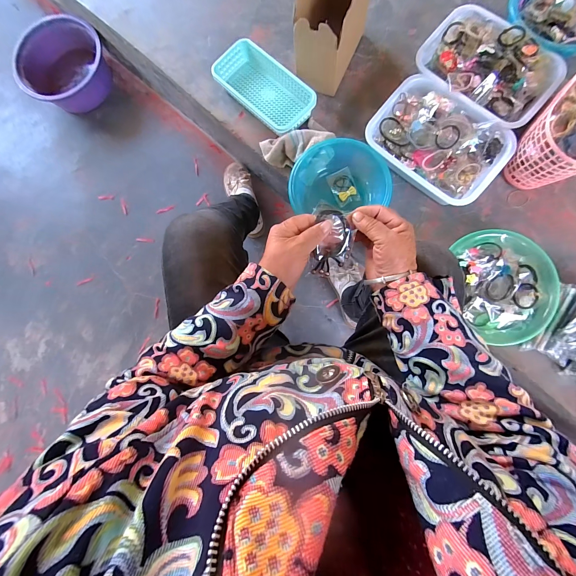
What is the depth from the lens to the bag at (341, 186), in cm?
68.2
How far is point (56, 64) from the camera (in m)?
0.832
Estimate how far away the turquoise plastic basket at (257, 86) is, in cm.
69.6
